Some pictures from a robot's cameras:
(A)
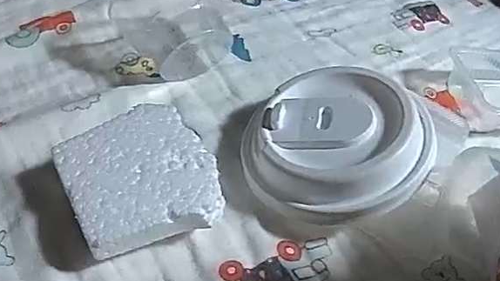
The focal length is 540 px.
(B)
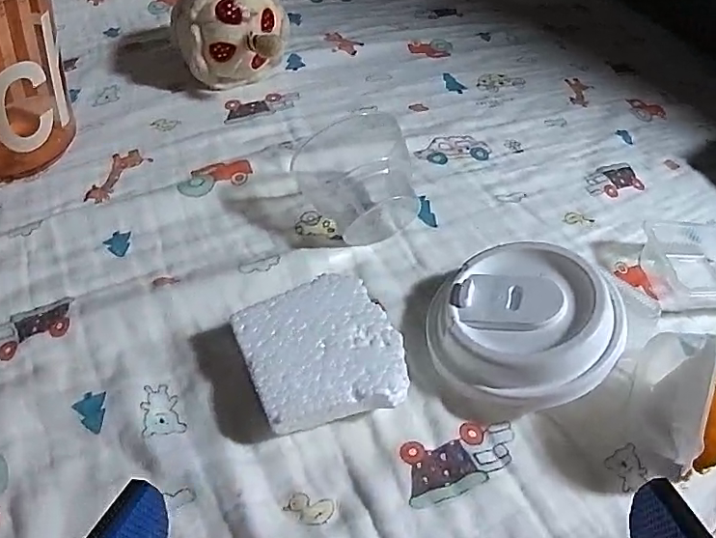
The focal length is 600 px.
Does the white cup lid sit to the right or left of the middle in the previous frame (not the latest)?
right
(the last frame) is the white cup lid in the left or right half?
right
